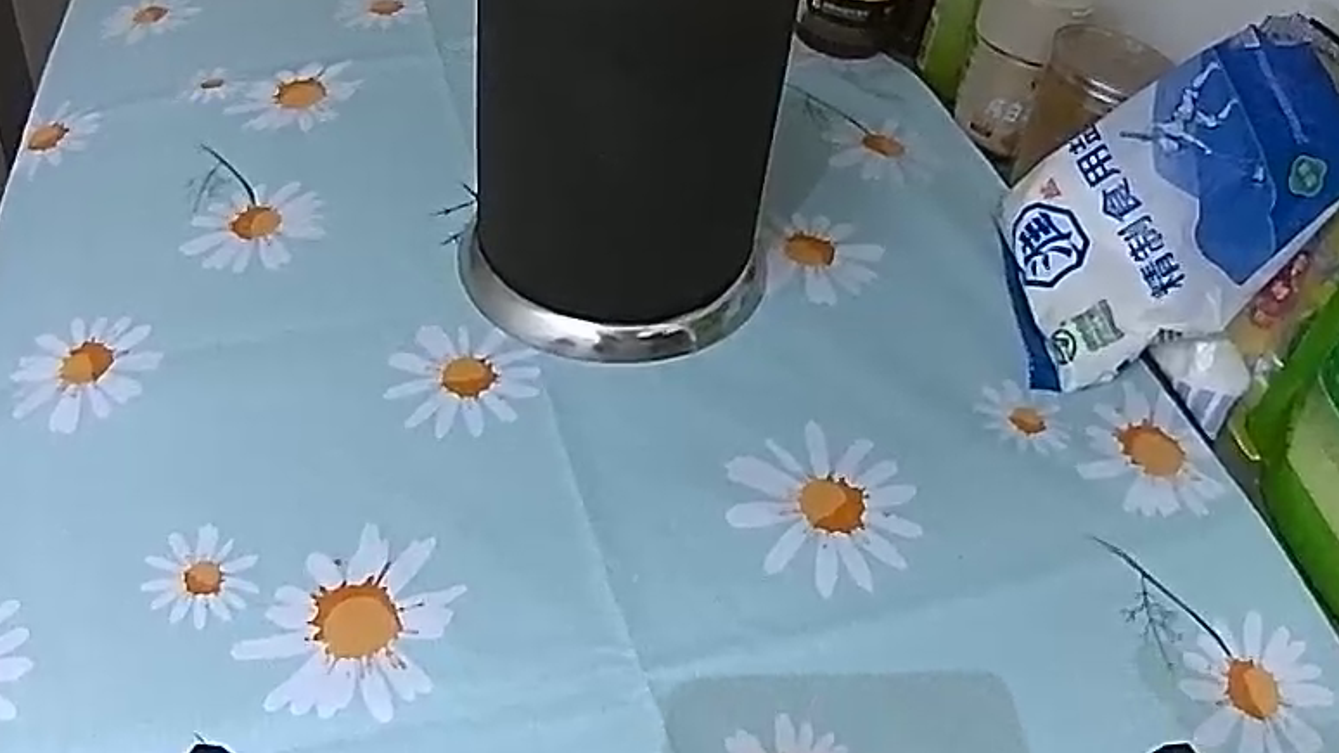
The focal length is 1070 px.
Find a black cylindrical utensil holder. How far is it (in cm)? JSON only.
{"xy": [628, 42], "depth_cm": 29.8}
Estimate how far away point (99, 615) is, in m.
0.29
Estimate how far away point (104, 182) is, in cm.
42.4
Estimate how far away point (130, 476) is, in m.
0.32
